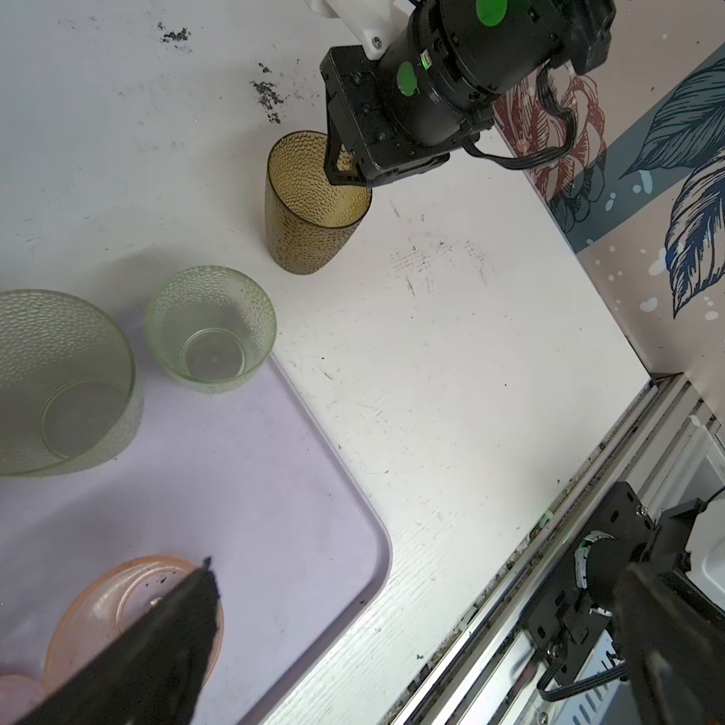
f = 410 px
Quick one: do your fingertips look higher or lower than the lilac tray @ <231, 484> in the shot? lower
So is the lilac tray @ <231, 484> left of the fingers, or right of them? left
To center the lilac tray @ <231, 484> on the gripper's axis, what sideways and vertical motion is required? left: 13 centimetres; down: 13 centimetres
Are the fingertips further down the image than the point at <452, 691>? no
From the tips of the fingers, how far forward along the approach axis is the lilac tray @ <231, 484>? 17 centimetres
